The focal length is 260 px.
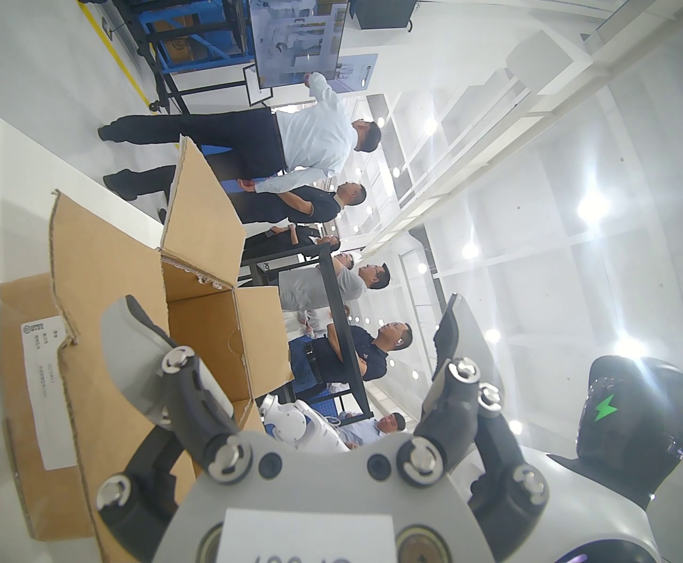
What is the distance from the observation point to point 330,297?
129.5 centimetres

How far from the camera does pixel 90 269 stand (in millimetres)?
125

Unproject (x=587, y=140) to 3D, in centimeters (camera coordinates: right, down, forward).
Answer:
(370.9, -207.3, 331.3)

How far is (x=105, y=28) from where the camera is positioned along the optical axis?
1.484 metres

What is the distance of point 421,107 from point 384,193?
184.7 cm

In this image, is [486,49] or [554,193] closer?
[486,49]

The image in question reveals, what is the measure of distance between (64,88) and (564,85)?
16.441 feet

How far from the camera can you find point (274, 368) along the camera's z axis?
0.561m

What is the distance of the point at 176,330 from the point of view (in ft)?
1.623

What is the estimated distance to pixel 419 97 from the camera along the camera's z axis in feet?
14.646

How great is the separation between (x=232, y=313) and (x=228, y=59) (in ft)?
9.455

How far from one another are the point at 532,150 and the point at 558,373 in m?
3.627

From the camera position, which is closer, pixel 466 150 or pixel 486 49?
pixel 486 49

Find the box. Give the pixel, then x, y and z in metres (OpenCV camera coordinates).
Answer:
(201, 299), at (-0.251, 0.028, 0.509)

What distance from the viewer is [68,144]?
3.450 feet

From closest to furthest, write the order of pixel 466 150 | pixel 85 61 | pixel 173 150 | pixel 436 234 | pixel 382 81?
pixel 85 61 → pixel 173 150 → pixel 382 81 → pixel 466 150 → pixel 436 234

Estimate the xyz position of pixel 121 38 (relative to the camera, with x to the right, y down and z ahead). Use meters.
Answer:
(-1.558, -1.881, 1.716)

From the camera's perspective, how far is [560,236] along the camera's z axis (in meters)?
3.735
